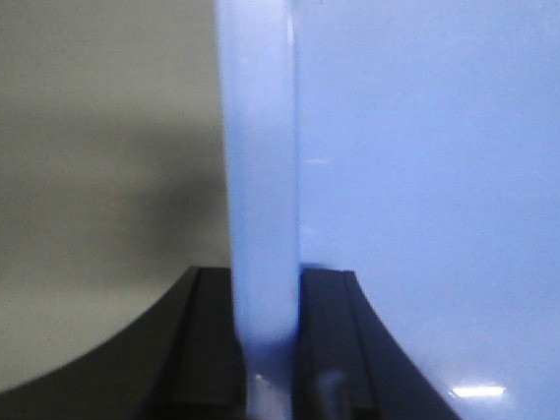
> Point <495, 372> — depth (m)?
The depth is 0.170 m.
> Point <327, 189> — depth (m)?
The depth is 0.147 m.
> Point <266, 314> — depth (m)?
The depth is 0.090 m.
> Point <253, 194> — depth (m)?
The depth is 0.080 m.
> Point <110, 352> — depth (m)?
The depth is 0.073 m.
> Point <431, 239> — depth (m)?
The depth is 0.154 m.
